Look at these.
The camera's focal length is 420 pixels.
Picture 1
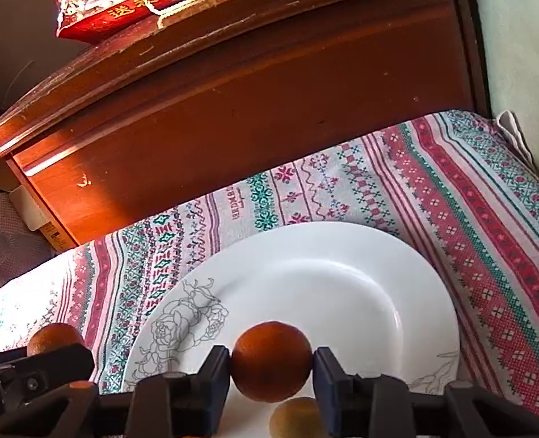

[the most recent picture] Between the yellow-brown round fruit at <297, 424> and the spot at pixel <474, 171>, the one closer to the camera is the yellow-brown round fruit at <297, 424>.
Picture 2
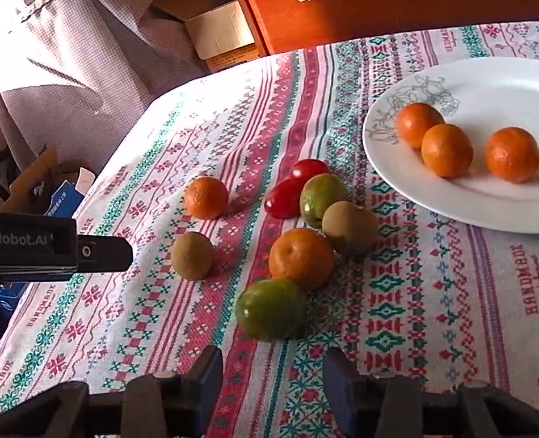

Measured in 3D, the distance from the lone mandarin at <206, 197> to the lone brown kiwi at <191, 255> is 2.1 inches.
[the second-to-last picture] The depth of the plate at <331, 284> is 10.3 inches.
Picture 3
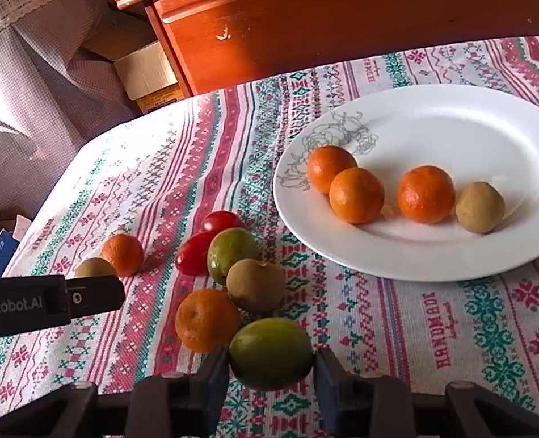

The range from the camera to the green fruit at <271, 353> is 5.1 inches.
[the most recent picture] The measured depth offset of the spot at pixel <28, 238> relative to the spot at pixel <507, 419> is 11.6 inches.
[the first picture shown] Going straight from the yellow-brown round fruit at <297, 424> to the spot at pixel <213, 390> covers 3.6 inches.
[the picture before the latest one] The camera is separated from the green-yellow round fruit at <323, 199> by 9.1 inches.
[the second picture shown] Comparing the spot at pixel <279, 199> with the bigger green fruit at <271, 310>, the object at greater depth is the spot at pixel <279, 199>.
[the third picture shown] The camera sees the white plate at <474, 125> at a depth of 10.9 inches.
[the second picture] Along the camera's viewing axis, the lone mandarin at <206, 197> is 10.8 inches out.
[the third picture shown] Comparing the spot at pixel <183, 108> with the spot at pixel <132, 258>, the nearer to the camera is the spot at pixel <132, 258>.
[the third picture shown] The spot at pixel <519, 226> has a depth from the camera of 7.6 inches.
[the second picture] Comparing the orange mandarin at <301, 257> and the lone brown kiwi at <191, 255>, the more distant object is the lone brown kiwi.
